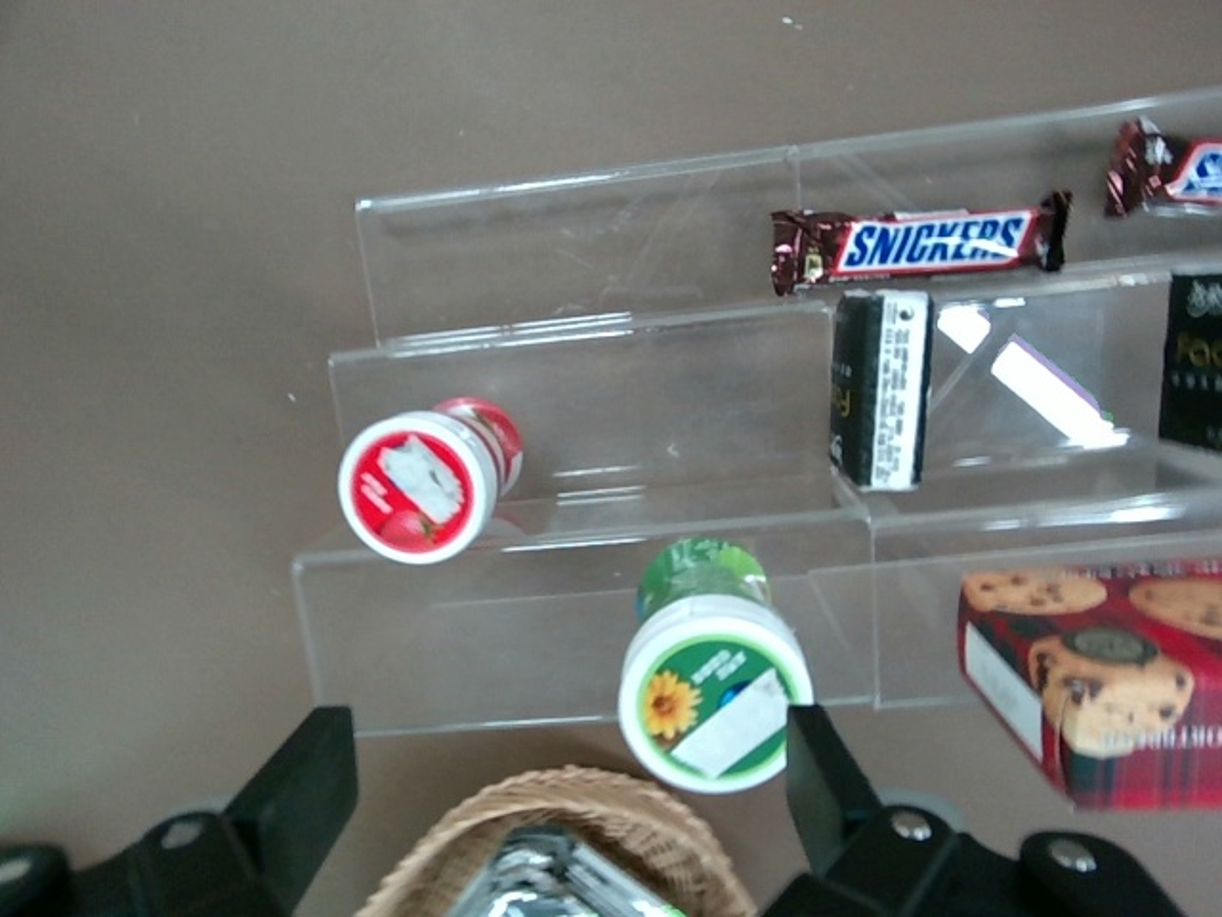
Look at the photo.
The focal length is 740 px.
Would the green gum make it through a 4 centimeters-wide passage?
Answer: No
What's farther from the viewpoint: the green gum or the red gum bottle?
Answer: The red gum bottle
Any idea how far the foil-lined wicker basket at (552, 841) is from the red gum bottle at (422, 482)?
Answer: 24.7 centimeters
